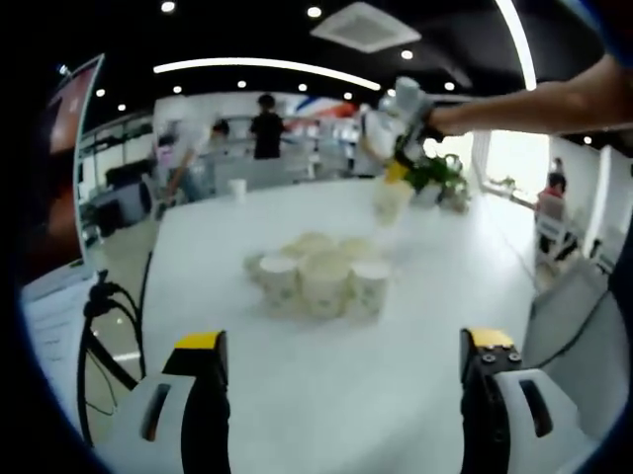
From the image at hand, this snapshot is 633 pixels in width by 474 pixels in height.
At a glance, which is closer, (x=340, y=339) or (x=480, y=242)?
(x=340, y=339)

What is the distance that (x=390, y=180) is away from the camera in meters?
0.384

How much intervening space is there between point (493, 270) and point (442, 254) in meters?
0.152

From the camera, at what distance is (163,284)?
32.2cm

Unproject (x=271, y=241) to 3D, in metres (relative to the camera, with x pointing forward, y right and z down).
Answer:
(0.524, -0.165, -0.004)

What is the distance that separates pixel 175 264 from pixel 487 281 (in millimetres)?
731

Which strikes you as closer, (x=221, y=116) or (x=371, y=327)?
(x=371, y=327)

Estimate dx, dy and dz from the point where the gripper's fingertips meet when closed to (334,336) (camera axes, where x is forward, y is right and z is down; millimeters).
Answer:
(149, 1, 79)

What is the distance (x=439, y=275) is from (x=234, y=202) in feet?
2.757

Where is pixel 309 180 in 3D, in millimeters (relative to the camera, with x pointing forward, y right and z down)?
(3099, -409, -958)

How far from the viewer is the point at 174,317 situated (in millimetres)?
258

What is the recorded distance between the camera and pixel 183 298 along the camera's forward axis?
0.301 m

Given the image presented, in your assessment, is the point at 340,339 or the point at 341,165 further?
the point at 341,165

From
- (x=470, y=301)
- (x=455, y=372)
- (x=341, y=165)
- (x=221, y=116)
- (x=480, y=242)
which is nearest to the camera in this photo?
(x=455, y=372)

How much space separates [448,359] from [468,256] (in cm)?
36.4

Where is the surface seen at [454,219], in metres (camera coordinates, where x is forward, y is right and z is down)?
(0.786, 0.498, -0.098)

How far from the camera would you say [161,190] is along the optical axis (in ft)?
5.305

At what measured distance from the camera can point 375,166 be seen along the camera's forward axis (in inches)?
64.10

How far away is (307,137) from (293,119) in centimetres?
61.2

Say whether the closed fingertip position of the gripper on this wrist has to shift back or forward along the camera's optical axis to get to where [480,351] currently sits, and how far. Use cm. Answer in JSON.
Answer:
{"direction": "back", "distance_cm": 5.3}

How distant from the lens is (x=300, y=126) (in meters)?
4.722

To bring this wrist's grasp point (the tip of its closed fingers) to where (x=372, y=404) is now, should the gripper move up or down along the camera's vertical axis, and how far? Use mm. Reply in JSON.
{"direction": "down", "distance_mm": 128}

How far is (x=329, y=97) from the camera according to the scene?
4757 millimetres

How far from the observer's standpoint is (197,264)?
40.6 centimetres

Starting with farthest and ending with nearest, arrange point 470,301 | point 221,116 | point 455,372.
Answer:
point 221,116 > point 470,301 > point 455,372

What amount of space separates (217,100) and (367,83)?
3.346 meters

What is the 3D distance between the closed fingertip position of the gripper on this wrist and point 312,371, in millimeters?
144
